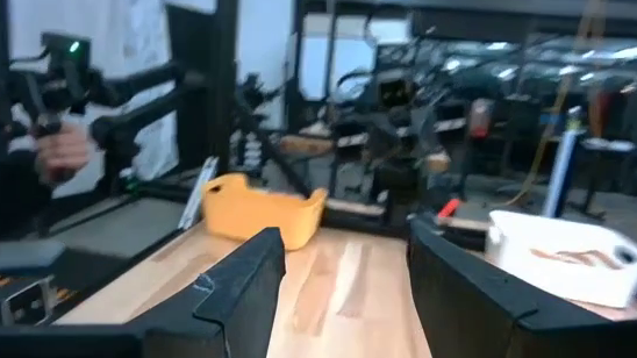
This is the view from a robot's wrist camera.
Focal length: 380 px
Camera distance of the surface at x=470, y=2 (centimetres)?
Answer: Estimated at 405.8 cm.
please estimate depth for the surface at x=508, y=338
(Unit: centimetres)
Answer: Depth: 6.2 cm.
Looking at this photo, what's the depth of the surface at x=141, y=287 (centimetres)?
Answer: About 46.9 cm from the camera.
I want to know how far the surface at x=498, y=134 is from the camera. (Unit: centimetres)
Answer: I'd say 402.3 cm.
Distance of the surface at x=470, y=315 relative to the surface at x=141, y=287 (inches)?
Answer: Best guess: 19.0 in.
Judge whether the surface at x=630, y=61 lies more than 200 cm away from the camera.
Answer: Yes
